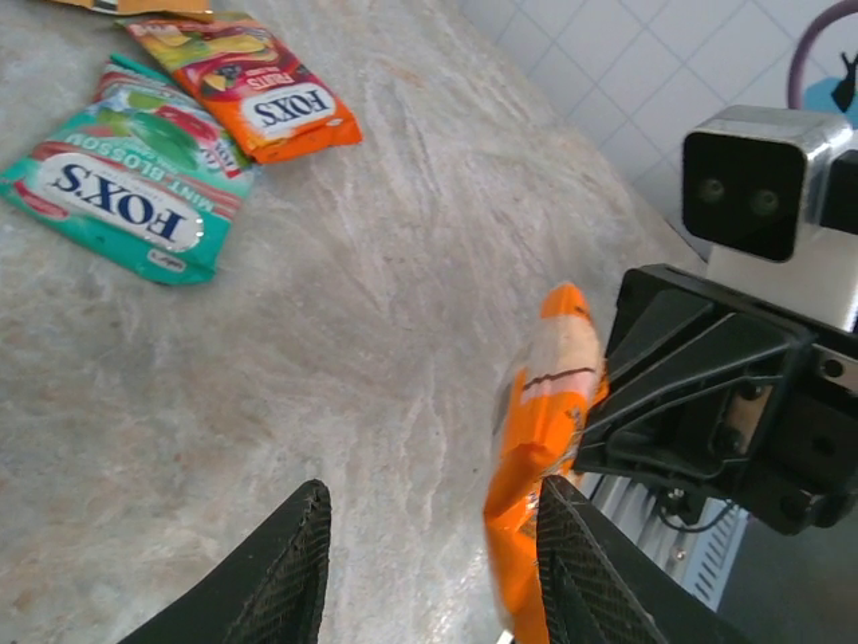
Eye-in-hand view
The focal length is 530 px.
**To shift a digital zoom from framing the orange packet at x=558, y=383 to framing the green packet at x=141, y=180, which horizontal direction must the view pan in the image, right or left?**
Left

**Seen from the reverse side of a transparent slide of this photo, which side of the orange packet at x=558, y=383 is the green packet at x=141, y=180 on: left or right?**
Right

**Using a depth slice that isolates whichever of the orange packet at x=558, y=383 and the green packet at x=141, y=180 is nearer, would the slice contain the green packet at x=141, y=180?**
No

